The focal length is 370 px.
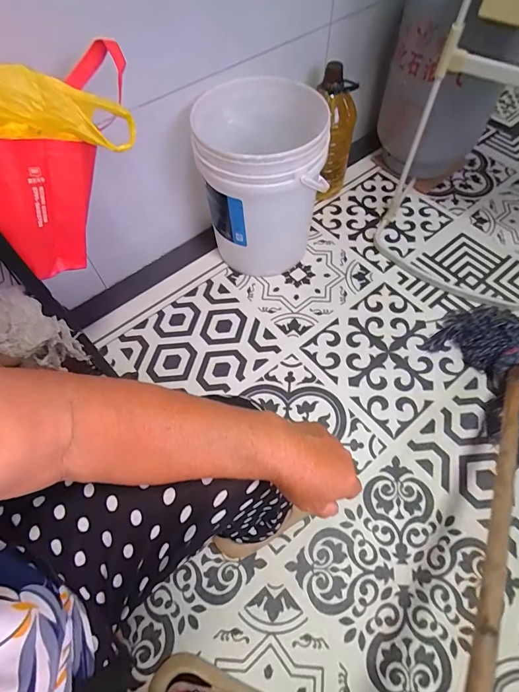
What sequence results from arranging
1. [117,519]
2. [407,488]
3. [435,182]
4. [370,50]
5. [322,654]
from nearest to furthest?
[117,519]
[322,654]
[407,488]
[370,50]
[435,182]

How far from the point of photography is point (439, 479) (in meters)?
0.782

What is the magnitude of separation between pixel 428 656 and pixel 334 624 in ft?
0.531

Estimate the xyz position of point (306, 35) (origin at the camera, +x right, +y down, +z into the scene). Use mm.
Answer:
(110, -730, 881)

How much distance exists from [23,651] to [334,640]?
613 mm

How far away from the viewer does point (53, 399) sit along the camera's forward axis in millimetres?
277

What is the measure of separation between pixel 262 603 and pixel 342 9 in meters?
1.301

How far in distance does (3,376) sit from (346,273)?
0.919m

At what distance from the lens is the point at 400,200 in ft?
3.729

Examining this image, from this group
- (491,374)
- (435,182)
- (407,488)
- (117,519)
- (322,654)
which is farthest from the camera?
(435,182)

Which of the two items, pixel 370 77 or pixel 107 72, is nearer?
pixel 107 72

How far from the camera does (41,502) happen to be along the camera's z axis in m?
0.377

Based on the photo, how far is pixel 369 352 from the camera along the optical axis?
0.930 meters

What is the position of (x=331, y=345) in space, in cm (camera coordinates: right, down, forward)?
(18.1, -0.3, 94.9)

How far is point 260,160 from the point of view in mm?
724

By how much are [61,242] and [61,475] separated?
1.423 feet

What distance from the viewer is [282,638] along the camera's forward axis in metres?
0.661

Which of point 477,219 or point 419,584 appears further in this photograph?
point 477,219

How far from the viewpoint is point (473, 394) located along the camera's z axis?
86.4 centimetres

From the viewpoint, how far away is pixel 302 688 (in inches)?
24.65

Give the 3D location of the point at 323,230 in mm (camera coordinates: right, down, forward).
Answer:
(192, -346, 1119)

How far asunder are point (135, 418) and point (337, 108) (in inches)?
39.12
